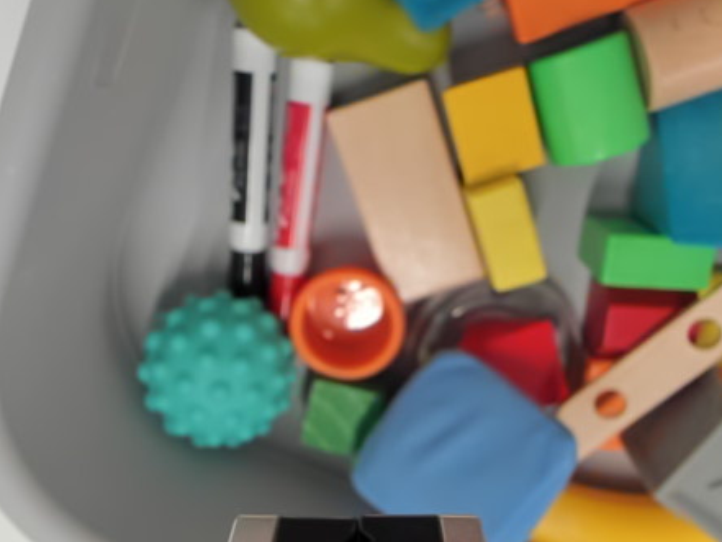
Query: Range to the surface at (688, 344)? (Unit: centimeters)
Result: 35.0 cm
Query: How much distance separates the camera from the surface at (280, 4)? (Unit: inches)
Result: 12.2 in
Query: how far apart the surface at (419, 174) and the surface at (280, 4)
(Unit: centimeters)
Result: 9.3 cm
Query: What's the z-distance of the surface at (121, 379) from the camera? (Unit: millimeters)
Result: 370 mm
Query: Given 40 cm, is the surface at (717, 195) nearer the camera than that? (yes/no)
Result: yes
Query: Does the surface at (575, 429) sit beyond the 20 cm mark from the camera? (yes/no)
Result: yes
